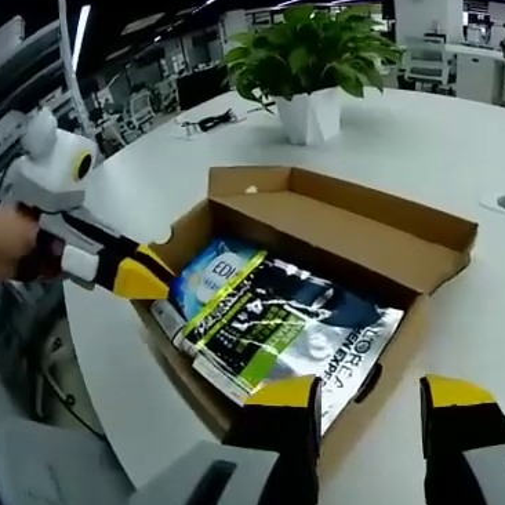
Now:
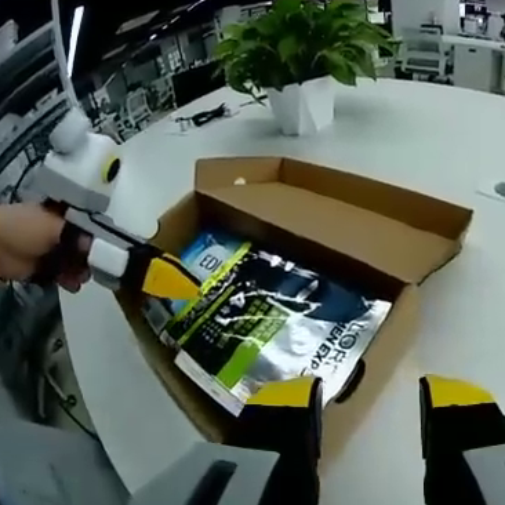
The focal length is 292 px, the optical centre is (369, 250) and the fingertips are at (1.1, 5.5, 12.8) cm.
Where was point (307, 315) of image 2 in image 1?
[322, 321]
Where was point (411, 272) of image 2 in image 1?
[422, 282]
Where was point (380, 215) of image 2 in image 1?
[388, 227]
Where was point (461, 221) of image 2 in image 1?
[467, 234]
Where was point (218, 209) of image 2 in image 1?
[231, 216]
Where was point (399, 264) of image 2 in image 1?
[410, 274]
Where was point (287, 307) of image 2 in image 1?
[304, 313]
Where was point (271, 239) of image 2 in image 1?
[284, 247]
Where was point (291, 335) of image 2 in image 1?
[309, 341]
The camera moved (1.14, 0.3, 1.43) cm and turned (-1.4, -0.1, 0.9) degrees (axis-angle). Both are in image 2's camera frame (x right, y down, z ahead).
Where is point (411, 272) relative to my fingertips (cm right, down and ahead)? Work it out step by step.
In image 1: (422, 282)
Lens distortion: small
With the camera's turn undone = (422, 282) rotated by (1.4, 0.1, -0.9) degrees = (423, 274)
Parallax in x = 423 - 411 = 12 px
Pixels from centre = 423 - 369 = 54 px
Depth = (focal length * move right - pixels from centre * move ahead) / parallax = (292 * 1.14 - 54 * 1.43) / 12 = (332.88 - 77.22) / 12 = 255.66 / 12 = 21.3 cm
Right of the camera = (x - centre x) * depth / focal length = (411 - 369) * 21.3 / 292 = 3.1 cm
Down from the camera = (y - centre y) * depth / focal length = (272 - 250) * 21.3 / 292 = 1.6 cm
Offset = (right, down, depth) - fingertips = (3.1, 1.6, 21.3) - (1.1, 5.5, 12.8) = (2.0, -3.9, 8.5) cm
Between the fingers? no
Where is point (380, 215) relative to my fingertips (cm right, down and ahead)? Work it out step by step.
In image 1: (388, 227)
Lens distortion: small
With the camera's turn undone = (388, 227) rotated by (1.4, 0.1, -0.9) degrees = (388, 220)
Parallax in x = 388 - 380 = 8 px, too small to triangulate
Depth by eye: about 35.8 cm
Right of the camera = (x - centre x) * depth / focal length = (380 - 369) * 35.8 / 292 = 1.3 cm
Down from the camera = (y - centre y) * depth / focal length = (215 - 250) * 35.8 / 292 = -4.3 cm
Offset = (right, down, depth) - fingertips = (1.3, -4.3, 35.8) - (1.1, 5.5, 12.8) = (0.2, -9.8, 23.0) cm
Between the fingers? no
